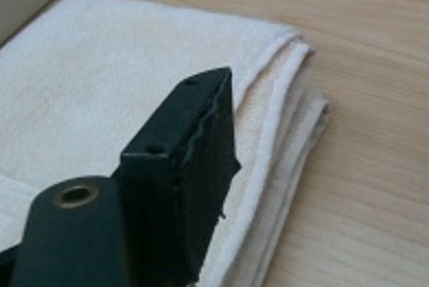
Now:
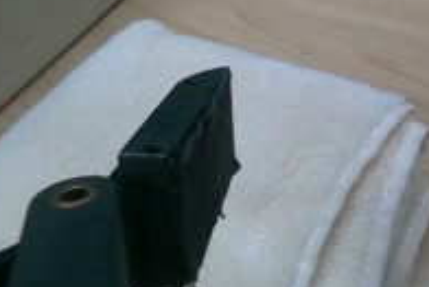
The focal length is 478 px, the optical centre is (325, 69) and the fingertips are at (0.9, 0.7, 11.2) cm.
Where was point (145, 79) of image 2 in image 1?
[85, 30]
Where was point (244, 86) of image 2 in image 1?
[166, 28]
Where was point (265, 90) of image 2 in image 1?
[184, 29]
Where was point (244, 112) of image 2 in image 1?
[167, 48]
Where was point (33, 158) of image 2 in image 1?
out of view
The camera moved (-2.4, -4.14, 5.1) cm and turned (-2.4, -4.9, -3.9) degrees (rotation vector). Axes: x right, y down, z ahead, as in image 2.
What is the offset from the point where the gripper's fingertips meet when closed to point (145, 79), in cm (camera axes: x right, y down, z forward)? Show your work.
Same point in image 1: (85, 30)
Lens distortion: small
Without the rotation = (85, 30) rotated by (2.4, 4.9, 3.9) degrees = (137, -3)
Shift in y = -3 - 79 = -82 px
Pixels from centre = -3 - 69 = -72 px
Depth = (focal length · move down - pixels from centre · move ahead) / shift = (478 · (-4.14) - (-72) · 5.1) / (-82) = (-1978.92 - (-367.2)) / (-82) = -1611.72 / (-82) = 19.7 cm
Right of the camera = (x - centre x) · depth / focal length = (145 - 325) · 19.7 / 478 = -7.4 cm
Down from the camera = (y - centre y) · depth / focal length = (79 - 69) · 19.7 / 478 = 0.4 cm
From the fingertips = (right, down, depth) - fingertips = (-7.4, 0.4, 19.7) - (0.9, 0.7, 11.2) = (-8.3, -0.3, 8.5) cm
If I closed now, would that point be between the fingertips? no
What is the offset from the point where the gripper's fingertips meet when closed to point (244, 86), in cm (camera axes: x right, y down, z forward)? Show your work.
Same point in image 1: (166, 28)
Lens distortion: small
Without the rotation = (166, 28) rotated by (2.4, 4.9, 3.9) degrees = (213, 0)
Shift in y = 0 - 86 = -86 px
Pixels from centre = 0 - 69 = -69 px
Depth = (focal length · move down - pixels from centre · move ahead) / shift = (478 · (-4.14) - (-69) · 5.1) / (-86) = (-1978.92 - (-351.9)) / (-86) = -1627.02 / (-86) = 18.9 cm
Right of the camera = (x - centre x) · depth / focal length = (244 - 325) · 18.9 / 478 = -3.2 cm
Down from the camera = (y - centre y) · depth / focal length = (86 - 69) · 18.9 / 478 = 0.7 cm
From the fingertips = (right, down, depth) - fingertips = (-3.2, 0.7, 18.9) - (0.9, 0.7, 11.2) = (-4.1, 0.0, 7.7) cm
If I closed now, would that point be between the fingertips? no
